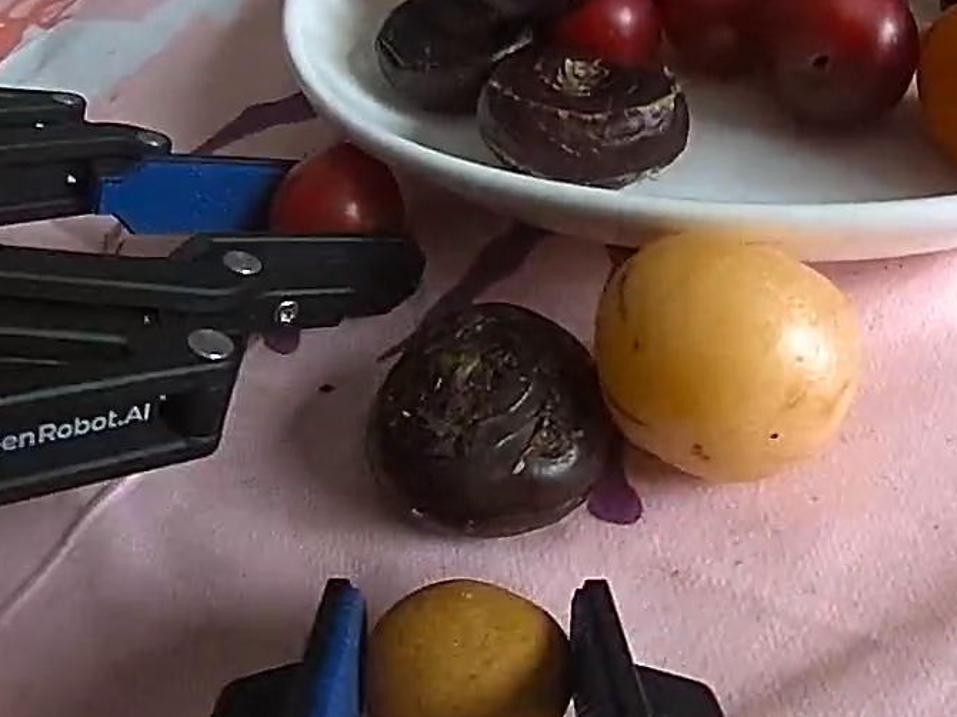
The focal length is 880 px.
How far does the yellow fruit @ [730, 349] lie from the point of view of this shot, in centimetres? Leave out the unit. 12.3
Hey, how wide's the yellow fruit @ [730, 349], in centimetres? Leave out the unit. 4.2
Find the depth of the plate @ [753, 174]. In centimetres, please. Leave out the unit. 18.1
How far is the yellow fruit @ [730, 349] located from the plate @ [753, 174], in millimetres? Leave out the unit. 74
